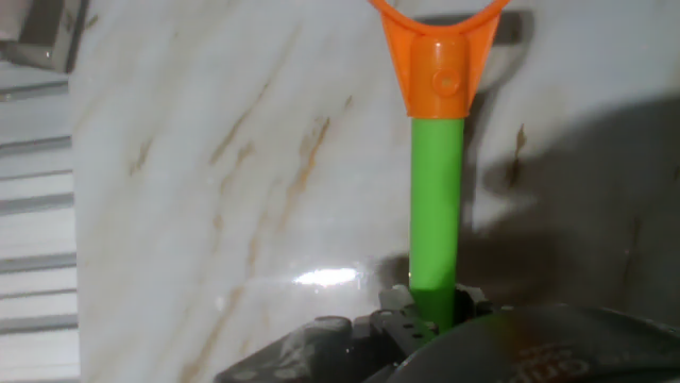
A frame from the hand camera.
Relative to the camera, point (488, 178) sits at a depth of 33.0 centimetres.
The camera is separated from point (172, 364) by 33.9 centimetres.
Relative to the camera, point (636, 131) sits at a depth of 32.2 centimetres.
